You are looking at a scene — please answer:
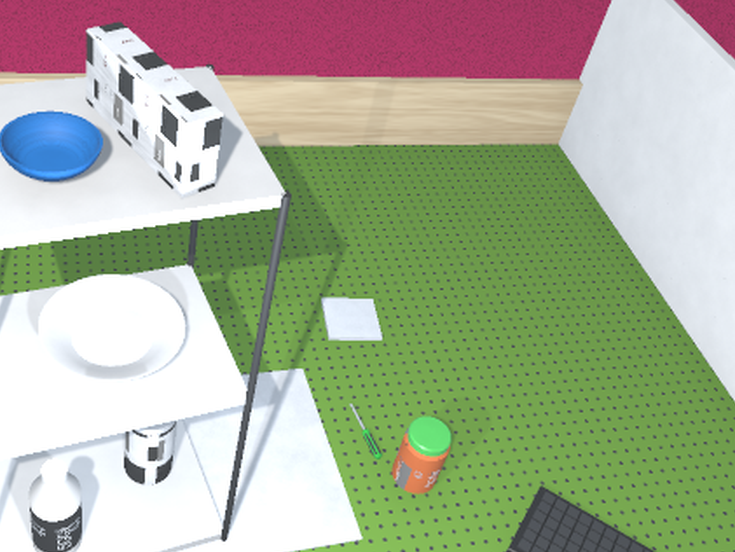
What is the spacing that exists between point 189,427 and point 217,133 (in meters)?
0.680

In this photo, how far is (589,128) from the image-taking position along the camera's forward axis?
1994 mm

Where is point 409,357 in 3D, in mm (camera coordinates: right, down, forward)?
(68, 134, 1544)

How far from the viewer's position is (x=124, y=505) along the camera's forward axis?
121.6 centimetres

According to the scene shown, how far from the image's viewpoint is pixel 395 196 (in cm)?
185.4

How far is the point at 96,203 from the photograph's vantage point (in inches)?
30.41

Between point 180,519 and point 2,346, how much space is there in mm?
365

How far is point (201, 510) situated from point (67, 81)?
2.036ft

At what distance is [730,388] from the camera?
163.3 centimetres

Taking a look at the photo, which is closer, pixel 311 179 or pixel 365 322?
pixel 365 322

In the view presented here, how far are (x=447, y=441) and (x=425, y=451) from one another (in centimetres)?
3.7

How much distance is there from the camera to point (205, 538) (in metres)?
1.210

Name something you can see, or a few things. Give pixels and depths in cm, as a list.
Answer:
- jar (421, 455): 128.9 cm
- tile (351, 318): 157.0 cm
- box (152, 109): 78.0 cm
- bottle (56, 512): 107.0 cm

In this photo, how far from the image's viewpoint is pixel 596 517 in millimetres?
1371

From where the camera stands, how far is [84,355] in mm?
1012

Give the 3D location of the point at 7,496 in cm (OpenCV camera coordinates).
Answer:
(-47.5, 29.3, 118.7)
